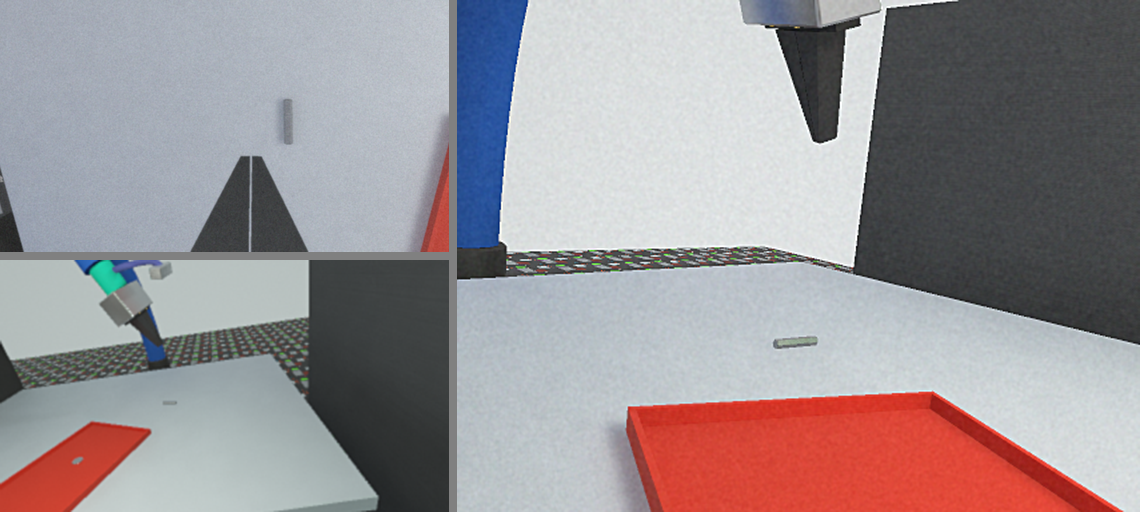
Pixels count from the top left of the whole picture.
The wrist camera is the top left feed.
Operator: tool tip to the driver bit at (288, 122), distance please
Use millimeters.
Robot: About 160 mm.
